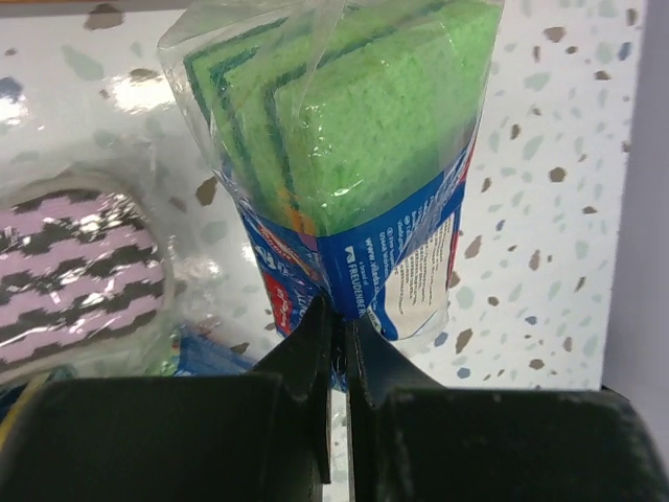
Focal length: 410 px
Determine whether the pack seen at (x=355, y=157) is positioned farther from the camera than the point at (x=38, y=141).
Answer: Nope
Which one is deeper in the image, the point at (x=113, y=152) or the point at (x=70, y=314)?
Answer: The point at (x=113, y=152)
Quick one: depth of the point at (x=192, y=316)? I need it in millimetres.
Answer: 290 millimetres
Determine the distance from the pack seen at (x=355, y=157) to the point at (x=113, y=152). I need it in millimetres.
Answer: 209 millimetres
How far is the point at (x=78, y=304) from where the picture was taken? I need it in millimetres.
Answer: 210 millimetres
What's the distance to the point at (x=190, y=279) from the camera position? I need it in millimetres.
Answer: 282 millimetres
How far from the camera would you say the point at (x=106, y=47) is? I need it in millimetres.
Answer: 229 millimetres
